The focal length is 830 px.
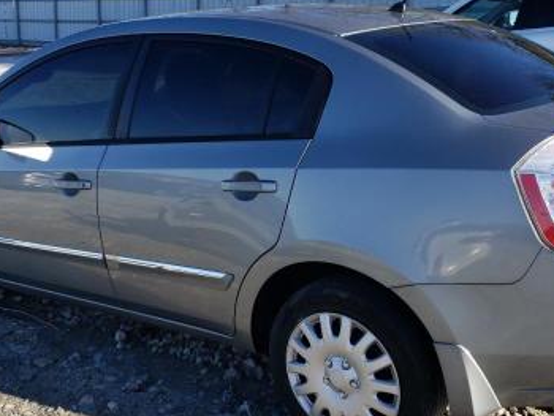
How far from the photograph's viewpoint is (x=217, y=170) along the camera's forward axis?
333cm

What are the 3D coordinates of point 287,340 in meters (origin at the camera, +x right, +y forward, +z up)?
(0.04, 3.24, -0.52)

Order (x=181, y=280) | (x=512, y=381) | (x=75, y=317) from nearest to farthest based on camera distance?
(x=512, y=381), (x=181, y=280), (x=75, y=317)

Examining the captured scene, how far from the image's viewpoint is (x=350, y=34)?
10.9ft

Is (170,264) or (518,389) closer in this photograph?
(518,389)

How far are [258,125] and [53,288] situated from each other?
1.57 meters

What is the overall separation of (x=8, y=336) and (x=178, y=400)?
1.28 metres

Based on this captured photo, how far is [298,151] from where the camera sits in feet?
10.3

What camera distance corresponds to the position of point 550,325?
2.66 metres

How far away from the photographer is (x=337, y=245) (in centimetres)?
296

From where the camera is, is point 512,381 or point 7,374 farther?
point 7,374

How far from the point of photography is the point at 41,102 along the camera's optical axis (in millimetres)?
4236

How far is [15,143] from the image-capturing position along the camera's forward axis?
4.28 meters

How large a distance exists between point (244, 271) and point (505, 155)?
3.74 feet

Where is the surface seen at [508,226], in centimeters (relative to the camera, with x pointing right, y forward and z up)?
(74, 265, -6)

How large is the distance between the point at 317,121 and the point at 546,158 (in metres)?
0.88

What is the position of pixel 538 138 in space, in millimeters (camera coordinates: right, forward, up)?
(860, 2724, 228)

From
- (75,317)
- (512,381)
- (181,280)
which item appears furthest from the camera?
(75,317)

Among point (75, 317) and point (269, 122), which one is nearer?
point (269, 122)

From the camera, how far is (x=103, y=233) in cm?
380

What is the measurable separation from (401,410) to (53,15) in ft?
110

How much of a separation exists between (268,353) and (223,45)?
1328mm

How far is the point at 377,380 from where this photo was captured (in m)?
3.02
